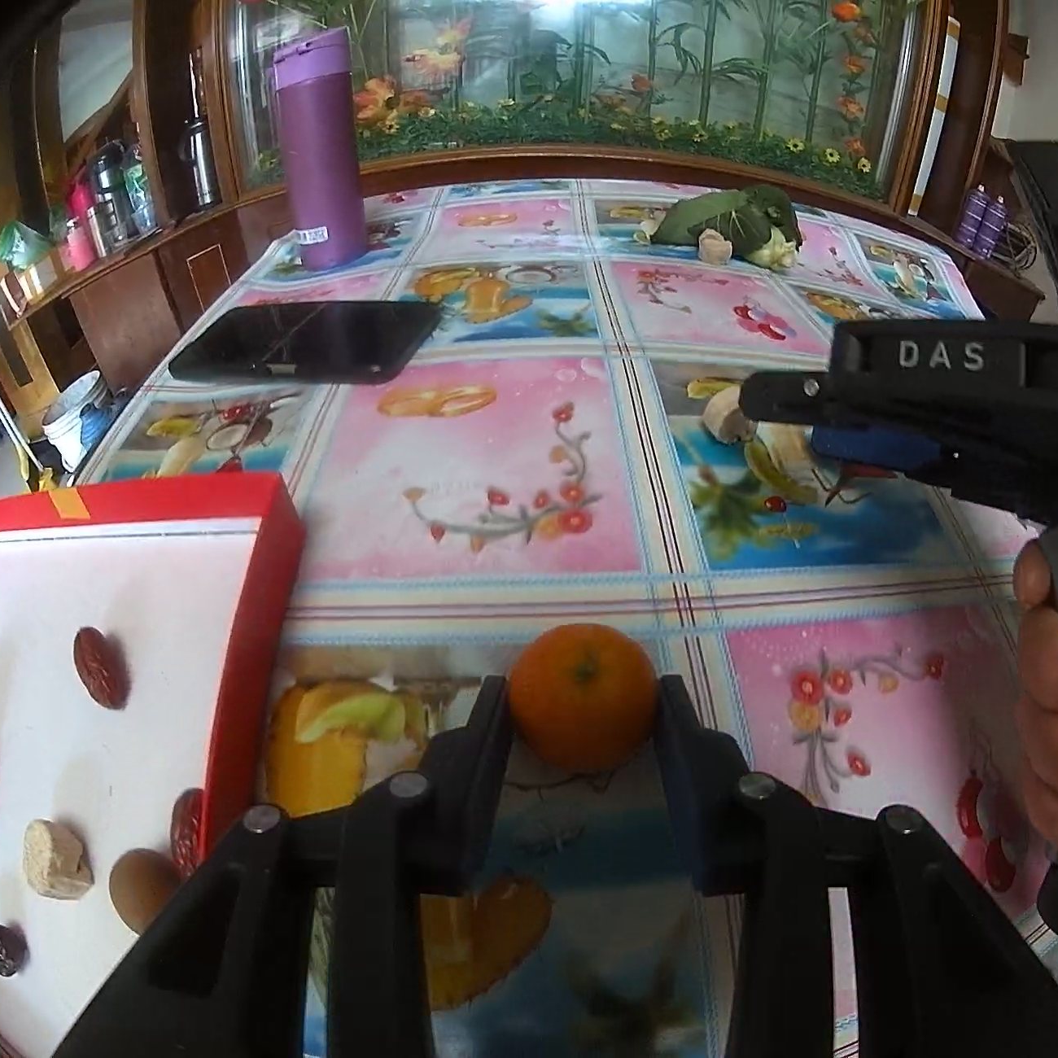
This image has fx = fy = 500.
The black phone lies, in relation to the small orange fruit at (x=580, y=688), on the left side of it in the image.
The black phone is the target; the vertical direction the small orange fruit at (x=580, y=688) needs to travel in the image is up.
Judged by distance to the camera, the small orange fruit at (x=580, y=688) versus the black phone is closer.
